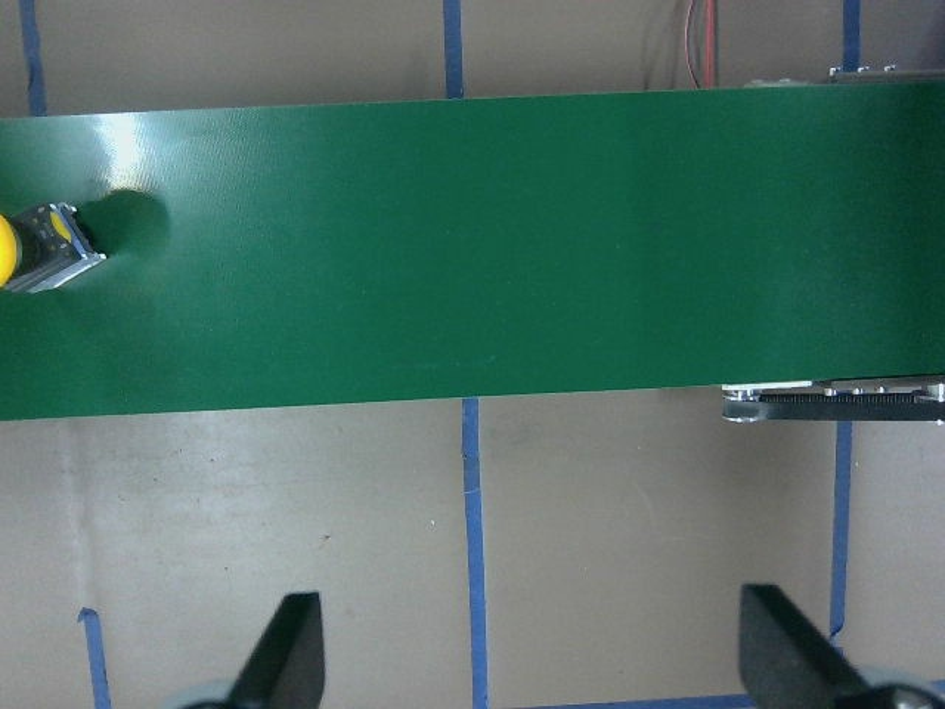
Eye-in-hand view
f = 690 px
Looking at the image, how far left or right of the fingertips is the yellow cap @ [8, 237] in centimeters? left 21.1 cm
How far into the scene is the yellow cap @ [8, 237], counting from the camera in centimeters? ~29.0 cm
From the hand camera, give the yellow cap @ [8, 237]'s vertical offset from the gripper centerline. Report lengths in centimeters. up 9.3 cm
